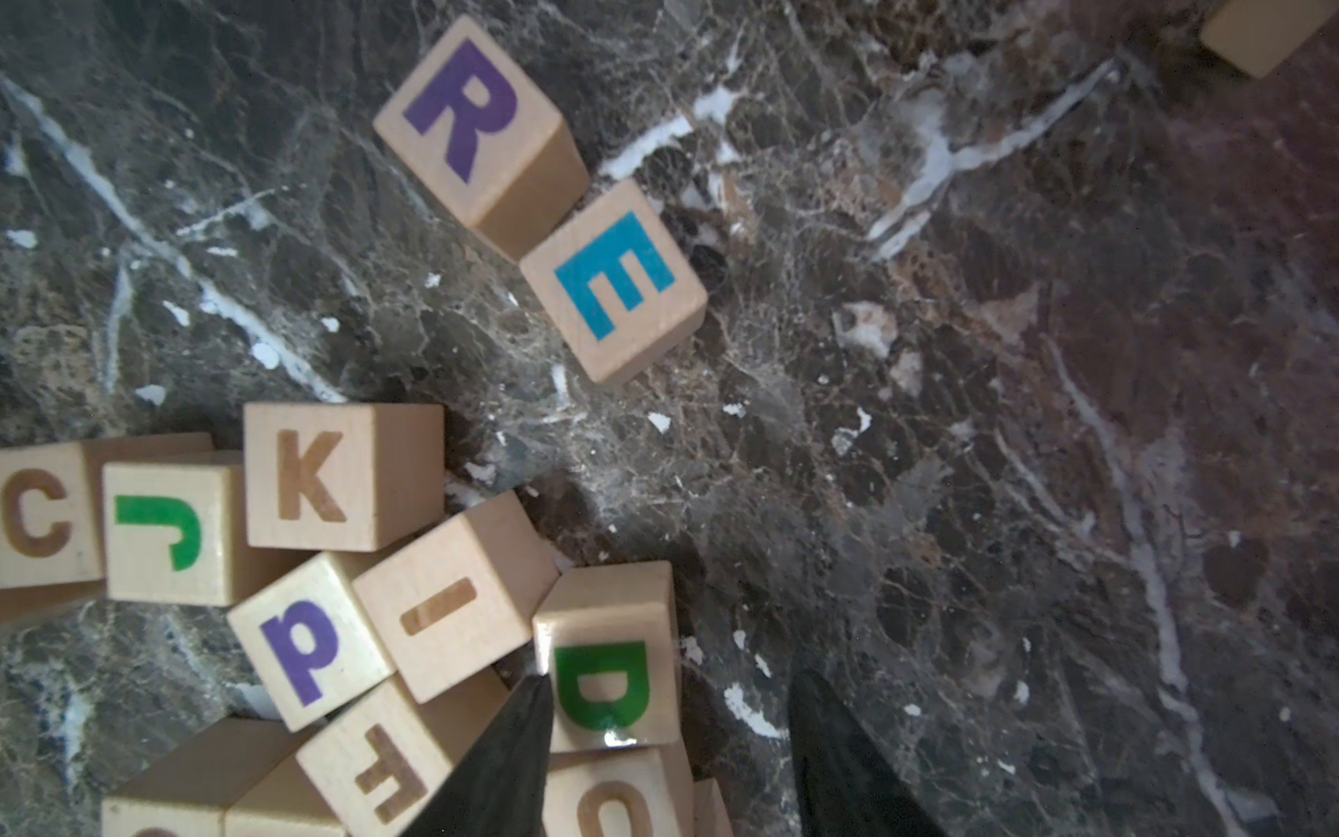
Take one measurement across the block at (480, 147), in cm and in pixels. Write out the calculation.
Actual size: about 2.9 cm
Opposite edges: (433, 194), (540, 90)
Size in pixels = sqrt((540 - 433)^2 + (194 - 90)^2) = 149 px
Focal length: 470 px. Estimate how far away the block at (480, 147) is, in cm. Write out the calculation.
Distance = focal length * actual size / size in pixels = 470 * 2.9 / 149 = 9.1 cm
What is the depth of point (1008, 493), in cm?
12.3
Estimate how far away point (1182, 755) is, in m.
0.125
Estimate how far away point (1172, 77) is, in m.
0.116
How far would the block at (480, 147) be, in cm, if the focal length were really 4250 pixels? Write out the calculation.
Distance = focal length * actual size / size in pixels = 4250 * 2.9 / 149 = 82.7 cm
